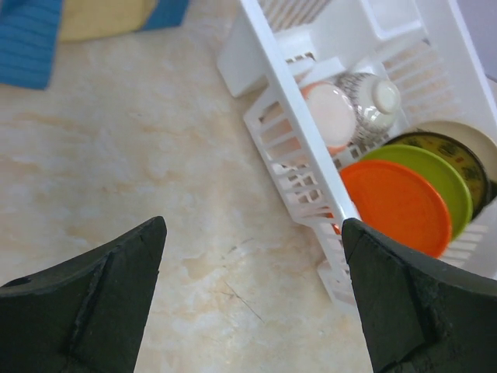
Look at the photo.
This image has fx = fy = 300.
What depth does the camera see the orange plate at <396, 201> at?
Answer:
About 13.9 inches from the camera.
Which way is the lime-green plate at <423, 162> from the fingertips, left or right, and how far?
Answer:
7.8 inches right, more or less.
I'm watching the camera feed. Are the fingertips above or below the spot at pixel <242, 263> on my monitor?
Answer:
In the image, the fingertips are above the spot at pixel <242, 263>.
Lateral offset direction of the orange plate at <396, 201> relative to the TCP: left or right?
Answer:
The answer is right.
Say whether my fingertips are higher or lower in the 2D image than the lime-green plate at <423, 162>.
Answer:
In the 2D image, the fingertips appear lower than the lime-green plate at <423, 162>.
